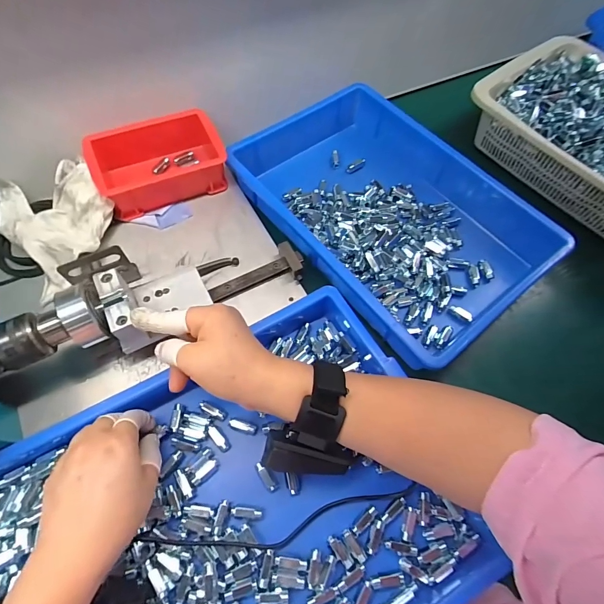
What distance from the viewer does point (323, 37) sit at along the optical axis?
0.488 m

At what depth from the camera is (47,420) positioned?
0.348 metres

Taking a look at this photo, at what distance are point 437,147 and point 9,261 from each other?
54.1cm

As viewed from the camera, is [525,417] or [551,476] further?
[525,417]

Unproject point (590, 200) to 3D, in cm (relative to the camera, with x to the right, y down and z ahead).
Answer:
(37.1, -13.0, 47.1)

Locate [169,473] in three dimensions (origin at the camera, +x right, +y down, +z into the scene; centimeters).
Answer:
(-12.5, 16.1, 34.4)

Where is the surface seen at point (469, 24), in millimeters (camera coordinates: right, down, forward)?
(287, -476, 628)

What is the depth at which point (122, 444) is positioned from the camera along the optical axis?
0.282 meters

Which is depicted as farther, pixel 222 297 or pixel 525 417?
pixel 222 297

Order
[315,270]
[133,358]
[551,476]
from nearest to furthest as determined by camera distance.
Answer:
[551,476]
[133,358]
[315,270]

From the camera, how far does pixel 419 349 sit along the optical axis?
34.9 cm

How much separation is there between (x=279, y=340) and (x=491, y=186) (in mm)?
329

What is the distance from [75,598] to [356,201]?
47.1cm

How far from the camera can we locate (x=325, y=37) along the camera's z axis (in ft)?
1.604

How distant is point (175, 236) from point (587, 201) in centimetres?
52.7

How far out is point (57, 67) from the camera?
405 mm

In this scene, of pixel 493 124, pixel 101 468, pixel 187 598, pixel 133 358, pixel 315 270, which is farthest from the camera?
pixel 493 124

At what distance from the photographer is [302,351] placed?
0.399m

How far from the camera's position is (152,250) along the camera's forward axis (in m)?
0.434

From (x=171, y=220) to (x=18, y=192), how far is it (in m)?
0.180

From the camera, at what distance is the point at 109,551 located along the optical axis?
0.251 metres

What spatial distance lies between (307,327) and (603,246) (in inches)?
14.45

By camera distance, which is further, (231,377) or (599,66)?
(599,66)
